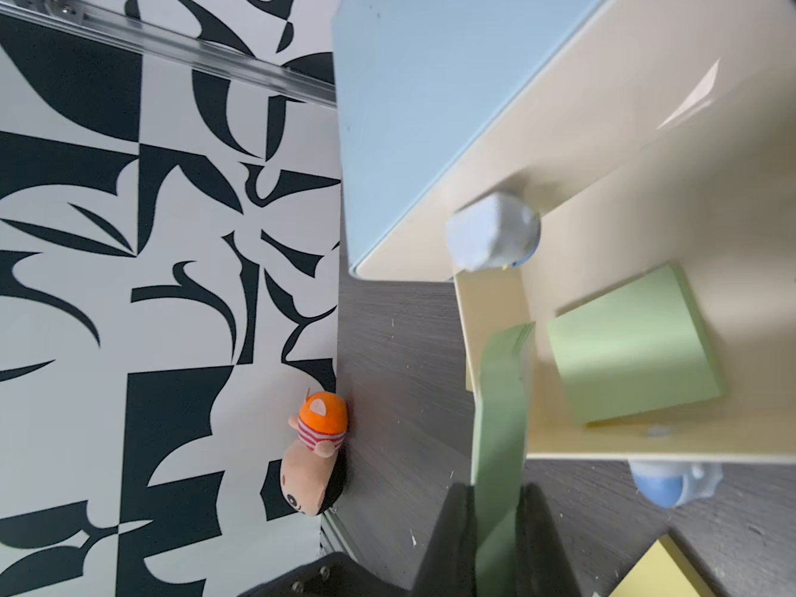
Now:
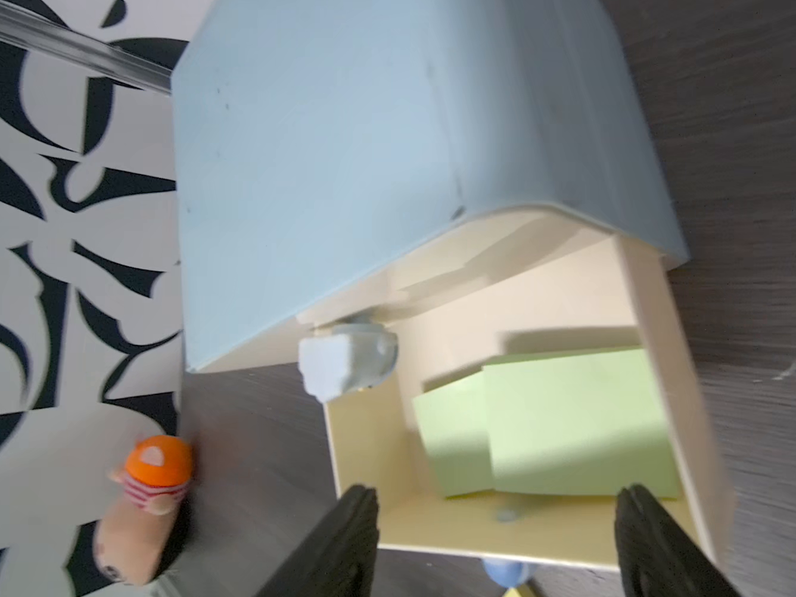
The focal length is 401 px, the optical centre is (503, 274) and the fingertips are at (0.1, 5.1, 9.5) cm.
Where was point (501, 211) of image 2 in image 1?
out of view
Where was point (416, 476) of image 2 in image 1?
[550, 409]
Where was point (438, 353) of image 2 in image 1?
[574, 278]
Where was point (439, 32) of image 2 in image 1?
out of view
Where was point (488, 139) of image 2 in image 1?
out of view
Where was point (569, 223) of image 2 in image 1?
out of view
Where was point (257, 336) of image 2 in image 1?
[411, 213]
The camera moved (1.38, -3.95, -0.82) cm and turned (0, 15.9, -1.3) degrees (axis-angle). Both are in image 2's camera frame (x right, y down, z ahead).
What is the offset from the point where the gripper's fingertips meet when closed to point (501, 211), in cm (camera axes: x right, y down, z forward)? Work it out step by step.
Same point in image 1: out of view, so can't triangulate
Depth by eye ≈ 8.2 cm
Right of the camera = (x - centre x) · depth / focal length = (501 - 503) · 8.2 / 401 = 0.0 cm
Down from the camera = (y - centre y) · depth / focal length = (211 - 274) · 8.2 / 401 = -1.3 cm
Offset = (right, down, depth) - fingertips = (0.0, -1.3, 8.2) - (0.1, 5.1, 9.5) = (-0.1, -6.4, -1.3) cm
Would the fingertips close on that exact spot? no
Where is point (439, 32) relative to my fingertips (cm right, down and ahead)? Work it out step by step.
Same point in image 1: out of view, so can't triangulate
Depth by eye ≈ 8.8 cm
Right of the camera ≈ -1.4 cm
Down from the camera ≈ -5.0 cm
Offset = (right, down, depth) - fingertips = (-1.4, -5.0, 8.8) - (0.1, 5.1, 9.5) = (-1.5, -10.1, -0.7) cm
Would the fingertips close on that exact spot? no
